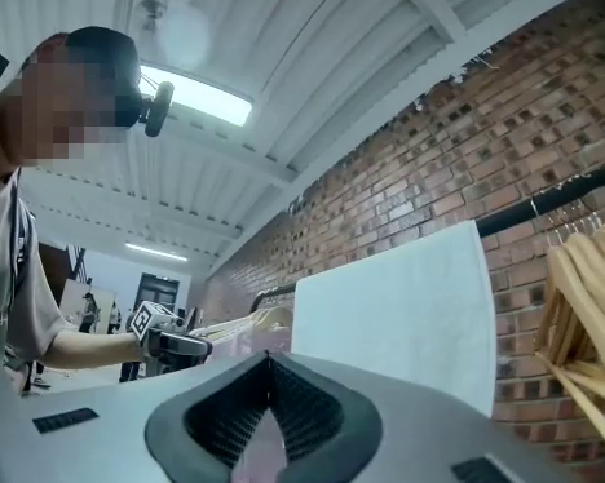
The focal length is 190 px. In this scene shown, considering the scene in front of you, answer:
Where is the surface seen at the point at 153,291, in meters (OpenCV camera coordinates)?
(-3.615, 1.191, 3.805)

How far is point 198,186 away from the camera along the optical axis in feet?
6.967

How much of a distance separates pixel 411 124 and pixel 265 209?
1.631 metres

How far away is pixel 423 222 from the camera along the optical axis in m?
0.716

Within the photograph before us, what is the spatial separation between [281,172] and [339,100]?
0.824 metres

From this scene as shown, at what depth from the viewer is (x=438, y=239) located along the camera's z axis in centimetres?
27.3

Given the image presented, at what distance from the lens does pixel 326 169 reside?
1376mm

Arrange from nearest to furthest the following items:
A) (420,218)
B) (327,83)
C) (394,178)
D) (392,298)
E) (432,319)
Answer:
(432,319)
(392,298)
(420,218)
(394,178)
(327,83)

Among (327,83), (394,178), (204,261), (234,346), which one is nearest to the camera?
(234,346)

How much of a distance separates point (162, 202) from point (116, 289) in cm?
396.4

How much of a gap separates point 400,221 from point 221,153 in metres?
1.462

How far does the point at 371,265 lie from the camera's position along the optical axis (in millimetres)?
361

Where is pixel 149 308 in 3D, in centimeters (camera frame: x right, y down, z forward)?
(-31.3, 13.6, 31.2)

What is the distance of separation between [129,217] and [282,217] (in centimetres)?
295.6

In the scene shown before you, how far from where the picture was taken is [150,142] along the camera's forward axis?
146.8cm

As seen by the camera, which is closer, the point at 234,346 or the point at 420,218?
the point at 234,346

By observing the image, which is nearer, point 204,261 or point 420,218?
point 420,218

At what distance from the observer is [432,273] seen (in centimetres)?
26.4

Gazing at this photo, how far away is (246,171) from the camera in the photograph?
1.713 metres

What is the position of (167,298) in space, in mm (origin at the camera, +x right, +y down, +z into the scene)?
(-3297, 1404, 3953)

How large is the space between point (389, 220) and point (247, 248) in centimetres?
181.1

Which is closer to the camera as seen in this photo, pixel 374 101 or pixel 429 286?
pixel 429 286

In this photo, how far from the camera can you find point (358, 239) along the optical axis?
96.3 cm
